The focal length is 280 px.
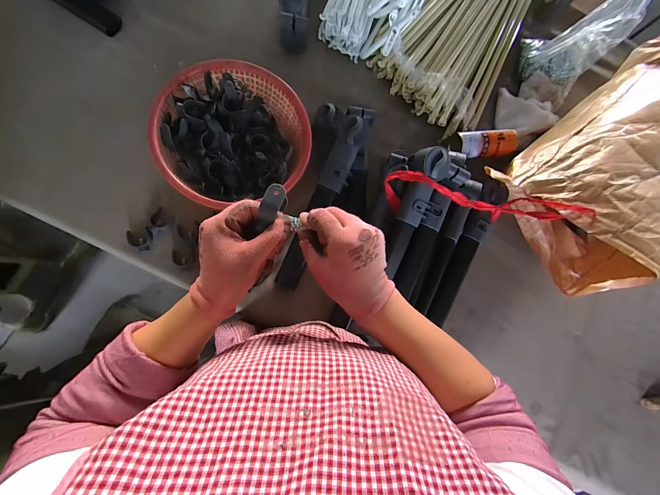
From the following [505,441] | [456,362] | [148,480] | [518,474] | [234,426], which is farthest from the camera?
[456,362]

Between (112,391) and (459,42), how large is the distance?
0.966 metres

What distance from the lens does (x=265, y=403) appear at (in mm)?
214

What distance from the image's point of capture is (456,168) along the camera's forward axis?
0.593 meters

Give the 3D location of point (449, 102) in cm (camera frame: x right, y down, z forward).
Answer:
(29.9, -36.4, 70.7)

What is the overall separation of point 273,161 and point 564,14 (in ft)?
3.067

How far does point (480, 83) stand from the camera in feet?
2.428

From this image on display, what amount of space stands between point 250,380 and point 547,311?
0.755 meters

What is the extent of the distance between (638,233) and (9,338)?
6.485 ft

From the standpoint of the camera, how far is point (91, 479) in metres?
0.163

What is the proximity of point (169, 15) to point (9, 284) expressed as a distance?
1.079 m

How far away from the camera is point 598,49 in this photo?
685 millimetres

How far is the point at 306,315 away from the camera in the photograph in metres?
0.618

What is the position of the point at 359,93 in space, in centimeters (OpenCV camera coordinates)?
(7.7, -40.0, 73.1)

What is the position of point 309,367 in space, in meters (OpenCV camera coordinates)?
(-0.018, 0.104, 0.245)

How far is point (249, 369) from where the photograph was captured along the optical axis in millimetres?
239

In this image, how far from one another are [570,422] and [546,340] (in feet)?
0.673

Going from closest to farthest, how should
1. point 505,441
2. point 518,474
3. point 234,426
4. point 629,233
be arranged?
point 234,426 → point 518,474 → point 505,441 → point 629,233

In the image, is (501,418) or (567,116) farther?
(567,116)

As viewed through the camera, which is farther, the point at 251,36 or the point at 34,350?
the point at 34,350

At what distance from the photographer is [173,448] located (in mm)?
183

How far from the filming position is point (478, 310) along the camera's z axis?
68.2 centimetres

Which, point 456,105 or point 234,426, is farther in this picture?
point 456,105
